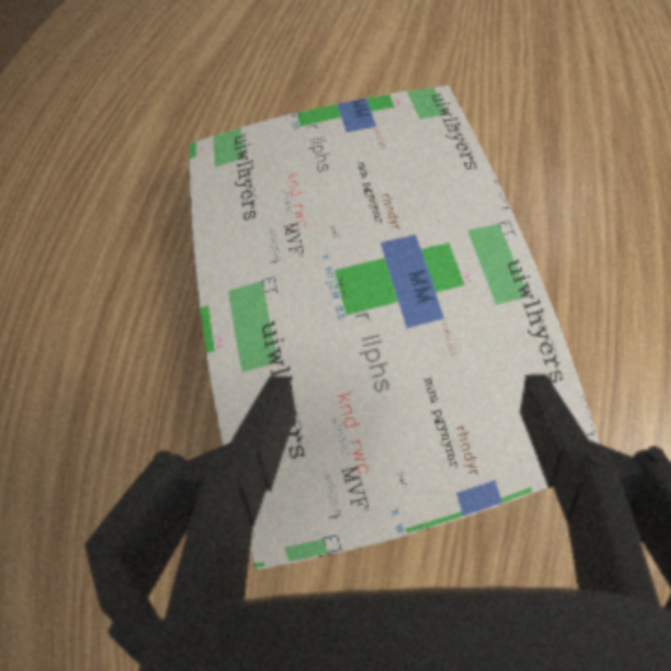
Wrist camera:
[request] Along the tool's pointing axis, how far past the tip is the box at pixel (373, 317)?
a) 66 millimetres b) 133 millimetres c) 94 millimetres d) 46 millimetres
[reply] a) 66 millimetres
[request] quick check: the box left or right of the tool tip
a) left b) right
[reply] a) left
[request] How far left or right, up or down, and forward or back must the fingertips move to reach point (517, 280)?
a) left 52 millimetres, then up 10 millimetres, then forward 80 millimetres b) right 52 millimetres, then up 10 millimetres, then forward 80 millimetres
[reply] b) right 52 millimetres, then up 10 millimetres, then forward 80 millimetres
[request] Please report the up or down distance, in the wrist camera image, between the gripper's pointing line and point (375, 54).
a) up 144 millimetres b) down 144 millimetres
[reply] a) up 144 millimetres
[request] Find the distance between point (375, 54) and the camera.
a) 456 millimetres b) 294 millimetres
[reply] b) 294 millimetres
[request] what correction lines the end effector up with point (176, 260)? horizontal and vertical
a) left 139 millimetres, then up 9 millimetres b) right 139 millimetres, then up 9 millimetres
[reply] a) left 139 millimetres, then up 9 millimetres
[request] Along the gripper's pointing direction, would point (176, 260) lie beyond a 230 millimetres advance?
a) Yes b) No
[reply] b) No
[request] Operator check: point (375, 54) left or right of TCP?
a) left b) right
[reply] a) left
